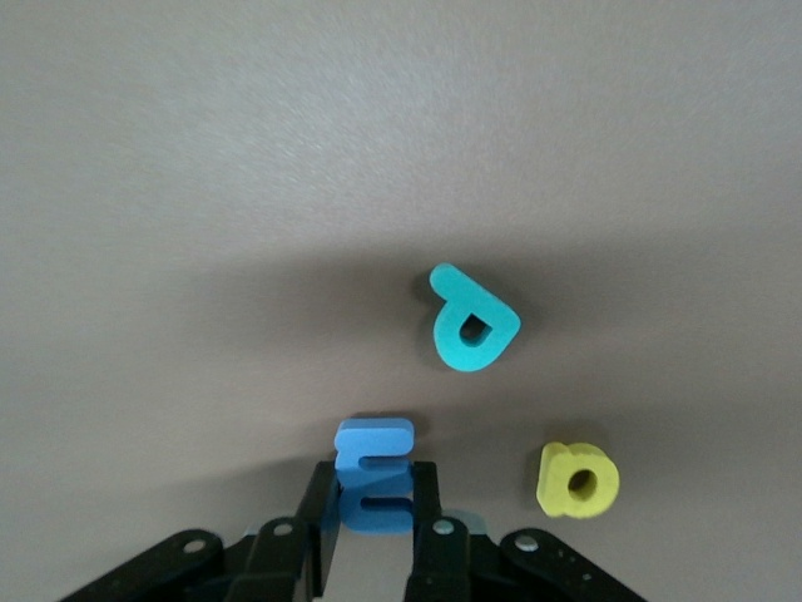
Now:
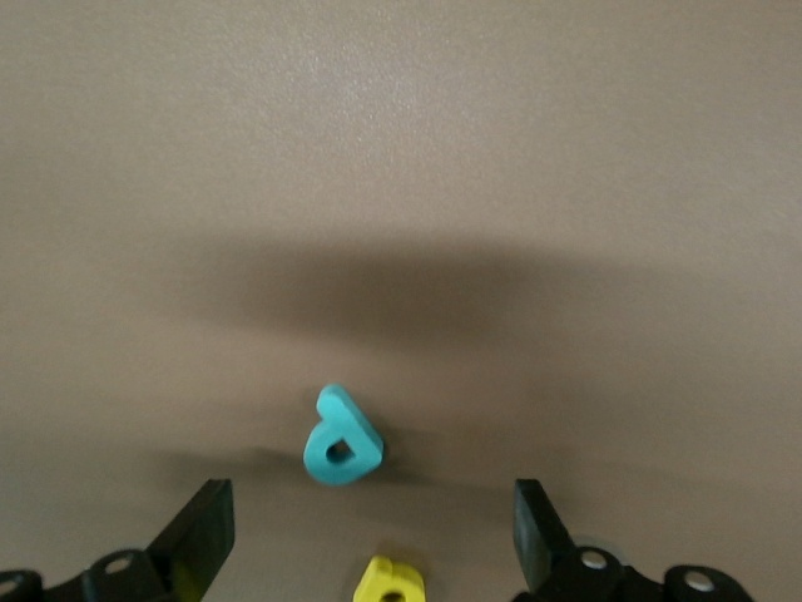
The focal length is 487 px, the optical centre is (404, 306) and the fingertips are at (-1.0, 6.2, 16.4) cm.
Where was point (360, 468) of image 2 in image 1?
[501, 339]
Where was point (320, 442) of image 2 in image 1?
[448, 326]
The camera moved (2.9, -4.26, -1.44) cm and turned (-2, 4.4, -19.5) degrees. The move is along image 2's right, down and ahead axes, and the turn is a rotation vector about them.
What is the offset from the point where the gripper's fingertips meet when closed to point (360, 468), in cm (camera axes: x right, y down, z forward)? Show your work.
Match in image 1: (501, 339)
Lens distortion: small
Without the rotation = (501, 339) rotated by (2, -4.4, 19.5) degrees = (450, 346)
Parallax in y = 346 - 468 = -122 px
Pixels from centre = 346 - 306 = 40 px
Depth = (focal length · move down - pixels from centre · move ahead) / parallax = (487 · (-4.26) - 40 · (-1.44)) / (-122) = (-2074.62 - (-57.6)) / (-122) = -2017.02 / (-122) = 16.5 cm
Right of the camera = (x - centre x) · depth / focal length = (360 - 404) · 16.5 / 487 = -1.5 cm
Down from the camera = (y - centre y) · depth / focal length = (468 - 306) · 16.5 / 487 = 5.5 cm
Offset = (right, down, depth) - fingertips = (-1.5, 5.5, 16.5) - (-1.0, 6.2, 16.4) = (-0.5, -0.7, 0.1) cm
If I closed now, would that point be between the fingertips? yes
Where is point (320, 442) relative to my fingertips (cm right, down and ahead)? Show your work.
Match in image 1: (448, 326)
Lens distortion: small
Without the rotation = (448, 326) rotated by (2, -4.4, 19.5) degrees = (405, 316)
Parallax in y = 316 - 442 = -126 px
Pixels from centre = 316 - 306 = 10 px
Depth = (focal length · move down - pixels from centre · move ahead) / parallax = (487 · (-4.26) - 10 · (-1.44)) / (-126) = (-2074.62 - (-14.4)) / (-126) = -2060.22 / (-126) = 16.4 cm
Right of the camera = (x - centre x) · depth / focal length = (320 - 404) · 16.4 / 487 = -2.8 cm
Down from the camera = (y - centre y) · depth / focal length = (442 - 306) · 16.4 / 487 = 4.6 cm
Offset = (right, down, depth) - fingertips = (-2.8, 4.6, 16.4) - (-1.0, 6.2, 16.4) = (-1.8, -1.6, 0.0) cm
If I closed now, would that point be between the fingertips? maybe
